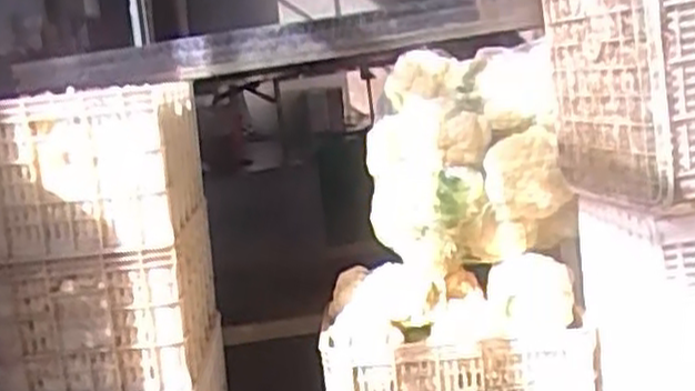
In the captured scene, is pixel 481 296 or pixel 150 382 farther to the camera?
pixel 481 296

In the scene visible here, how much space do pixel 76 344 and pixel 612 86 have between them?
1.015 m

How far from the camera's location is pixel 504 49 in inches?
78.33

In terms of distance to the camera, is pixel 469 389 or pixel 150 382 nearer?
pixel 150 382

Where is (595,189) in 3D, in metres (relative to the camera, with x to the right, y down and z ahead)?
(0.438, -0.011, 1.539)

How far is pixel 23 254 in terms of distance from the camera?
1479 millimetres

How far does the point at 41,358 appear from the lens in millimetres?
1490

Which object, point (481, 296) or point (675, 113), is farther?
point (481, 296)

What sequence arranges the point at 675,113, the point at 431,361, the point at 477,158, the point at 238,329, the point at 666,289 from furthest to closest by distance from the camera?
the point at 238,329 → the point at 477,158 → the point at 431,361 → the point at 666,289 → the point at 675,113

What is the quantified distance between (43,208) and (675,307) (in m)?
1.081

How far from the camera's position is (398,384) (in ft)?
5.396

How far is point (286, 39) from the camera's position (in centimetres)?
229.2

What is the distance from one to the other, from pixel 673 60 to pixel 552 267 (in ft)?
2.352

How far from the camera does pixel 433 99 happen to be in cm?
200.6

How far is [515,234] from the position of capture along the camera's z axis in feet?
5.890

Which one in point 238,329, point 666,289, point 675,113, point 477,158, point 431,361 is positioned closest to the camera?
point 675,113

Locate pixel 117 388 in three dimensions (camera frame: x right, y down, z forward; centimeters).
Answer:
(-40.4, 33.7, 149.1)

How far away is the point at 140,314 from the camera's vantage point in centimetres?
148.9

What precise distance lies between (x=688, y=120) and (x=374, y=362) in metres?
0.718

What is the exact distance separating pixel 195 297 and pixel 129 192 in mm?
276

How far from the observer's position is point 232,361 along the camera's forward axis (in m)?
2.091

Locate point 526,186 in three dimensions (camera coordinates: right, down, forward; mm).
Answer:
(356, -19, 1724)

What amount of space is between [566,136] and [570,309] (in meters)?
0.334
